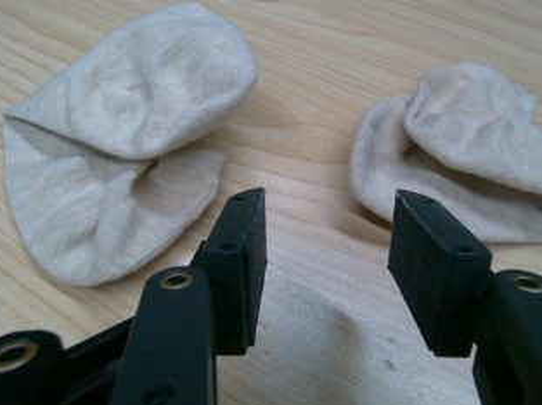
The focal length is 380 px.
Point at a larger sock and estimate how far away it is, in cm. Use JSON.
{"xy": [118, 130], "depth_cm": 13.0}
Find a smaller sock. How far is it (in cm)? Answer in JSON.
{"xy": [473, 156], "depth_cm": 14.0}
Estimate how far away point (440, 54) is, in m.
0.228
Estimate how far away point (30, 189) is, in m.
0.136
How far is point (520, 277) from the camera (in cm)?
6.7
